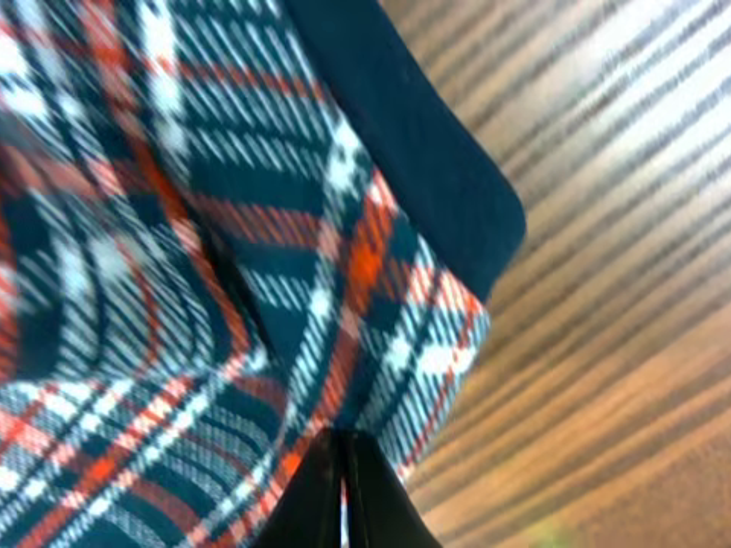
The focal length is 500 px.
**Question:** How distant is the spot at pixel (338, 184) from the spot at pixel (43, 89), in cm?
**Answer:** 4.8 cm

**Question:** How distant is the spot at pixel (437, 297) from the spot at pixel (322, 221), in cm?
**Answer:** 2.6 cm

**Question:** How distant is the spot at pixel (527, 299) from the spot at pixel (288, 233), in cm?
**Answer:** 5.4 cm

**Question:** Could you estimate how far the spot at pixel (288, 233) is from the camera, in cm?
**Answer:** 8.9 cm

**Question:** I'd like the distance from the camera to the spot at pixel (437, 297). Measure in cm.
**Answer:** 9.5 cm

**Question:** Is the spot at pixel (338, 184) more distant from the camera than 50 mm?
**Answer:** yes

